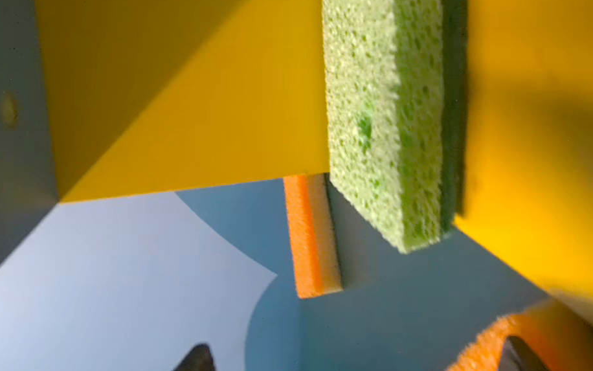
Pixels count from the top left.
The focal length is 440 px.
Work out how far point (285, 54) is from the camera's viewpoint. (in millimeters) Number only.
165
Camera distance of point (188, 197)? (in millimeters) Number only.
514
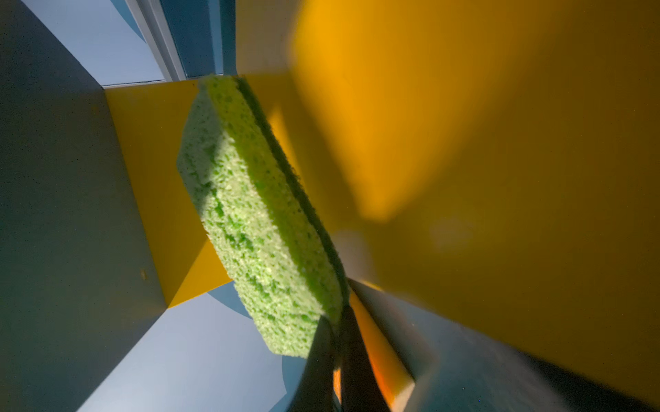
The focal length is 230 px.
Work out how far point (396, 333) is from the camera's viewpoint. (in millimeters) Number only.
123
Camera distance of point (294, 244)? (in millimeters) Number only.
89
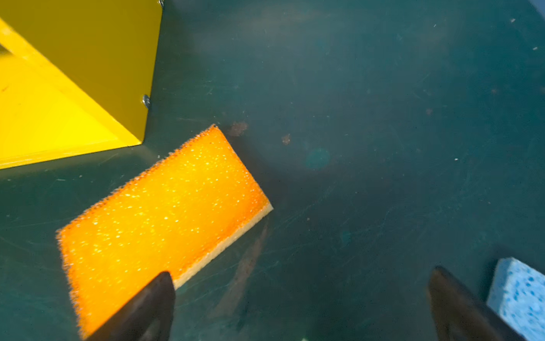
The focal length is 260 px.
Work out how far point (253, 188) is from the camera's viewpoint. (in millimeters) Number only.
172
Camera distance of point (67, 167)? (in millimeters) Number only.
219
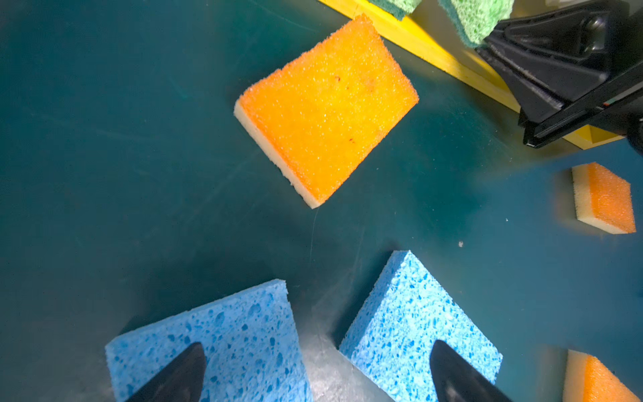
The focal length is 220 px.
Work out how far point (190, 234) is from the camera's viewpoint. (in millimeters) Number only.
115
Camera distance of point (541, 70)? (in millimeters) Number only.
154
